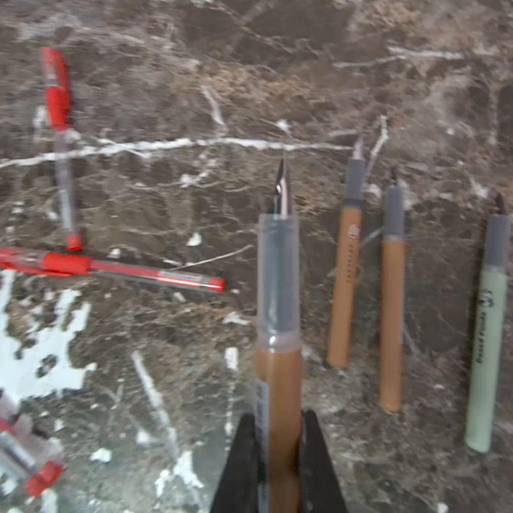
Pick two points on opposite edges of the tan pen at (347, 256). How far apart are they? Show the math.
Actual span ≈ 12.4 cm
Edge pixels: (337, 367), (358, 139)
Span in pixels = √((358 − 337)² + (367 − 139)²) = 229 px
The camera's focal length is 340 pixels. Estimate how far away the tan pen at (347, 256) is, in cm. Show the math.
Distance from the camera = focal length × actual span ÷ span in pixels = 340 × 12.4 ÷ 229 = 18.4 cm
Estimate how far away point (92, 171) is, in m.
0.229
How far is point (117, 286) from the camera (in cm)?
20.8
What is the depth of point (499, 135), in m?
0.204
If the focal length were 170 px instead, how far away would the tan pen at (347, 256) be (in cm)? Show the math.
Distance from the camera = focal length × actual span ÷ span in pixels = 170 × 12.4 ÷ 229 = 9.2 cm
